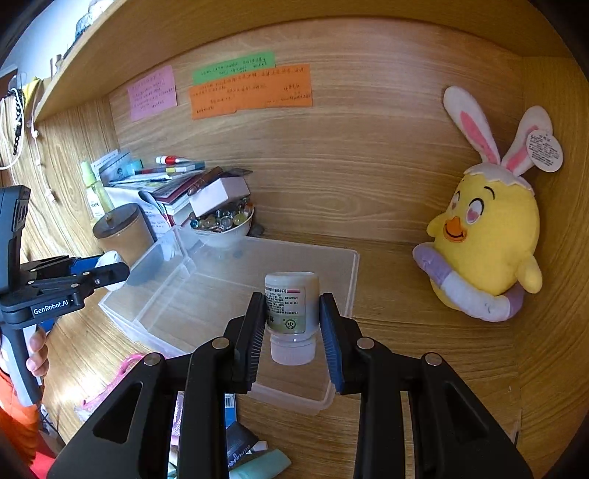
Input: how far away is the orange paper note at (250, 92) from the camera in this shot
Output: Approx. 0.277 m
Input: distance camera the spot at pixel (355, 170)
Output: Approx. 0.307 m
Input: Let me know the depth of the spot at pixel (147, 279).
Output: Approx. 0.257 m
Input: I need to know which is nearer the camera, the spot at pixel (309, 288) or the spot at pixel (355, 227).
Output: The spot at pixel (309, 288)
